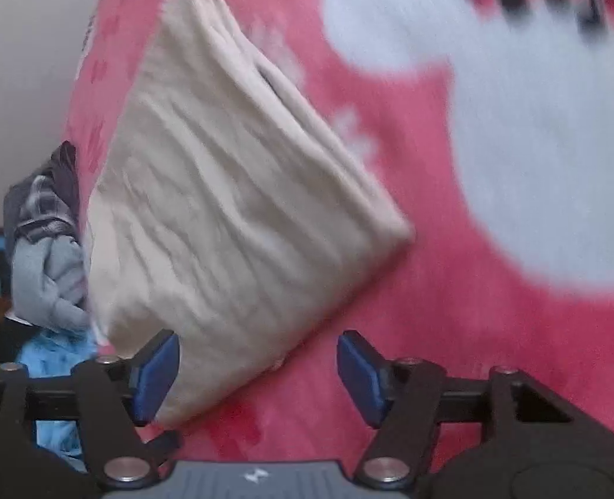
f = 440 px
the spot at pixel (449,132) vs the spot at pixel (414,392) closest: the spot at pixel (414,392)
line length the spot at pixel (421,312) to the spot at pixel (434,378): 81 mm
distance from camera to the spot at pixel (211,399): 280 mm
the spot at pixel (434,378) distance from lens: 94 mm
